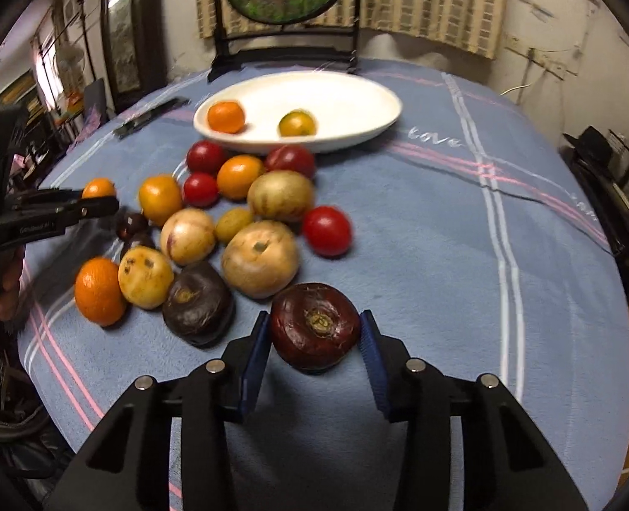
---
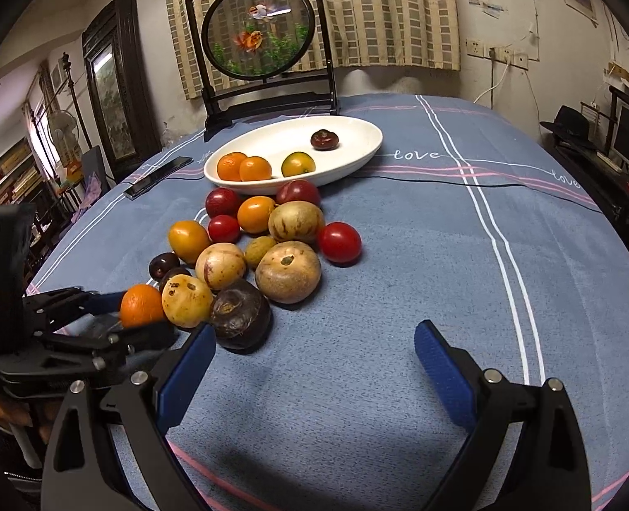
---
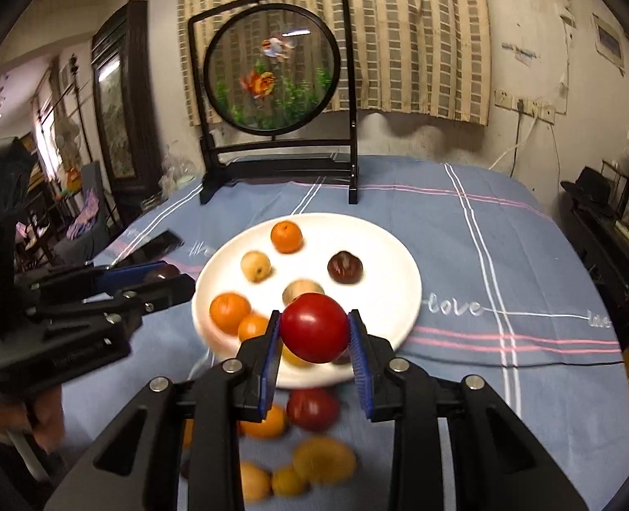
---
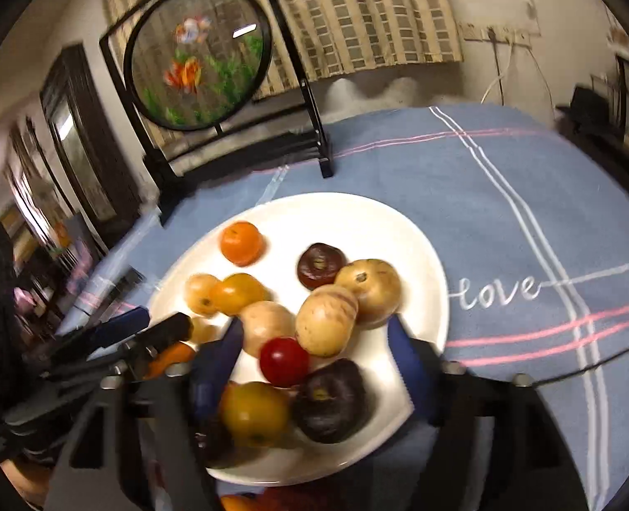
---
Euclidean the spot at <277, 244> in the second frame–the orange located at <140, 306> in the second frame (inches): 4.3
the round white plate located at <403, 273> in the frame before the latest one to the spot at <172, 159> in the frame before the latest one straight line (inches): 62.6
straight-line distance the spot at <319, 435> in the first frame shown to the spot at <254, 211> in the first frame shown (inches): 5.3
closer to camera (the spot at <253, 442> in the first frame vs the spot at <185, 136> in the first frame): spot at <253, 442> in the first frame
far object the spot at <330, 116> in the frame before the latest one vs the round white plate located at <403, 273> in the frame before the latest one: spot at <330, 116> in the frame before the latest one
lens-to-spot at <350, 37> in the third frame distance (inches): 13.2
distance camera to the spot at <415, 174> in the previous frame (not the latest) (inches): 20.3
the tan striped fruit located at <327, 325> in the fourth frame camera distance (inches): 5.0
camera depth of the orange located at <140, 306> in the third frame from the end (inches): 5.6
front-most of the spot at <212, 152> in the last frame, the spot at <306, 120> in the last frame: spot at <306, 120> in the last frame
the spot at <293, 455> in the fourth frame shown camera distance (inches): 4.2
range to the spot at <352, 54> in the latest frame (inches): 26.3
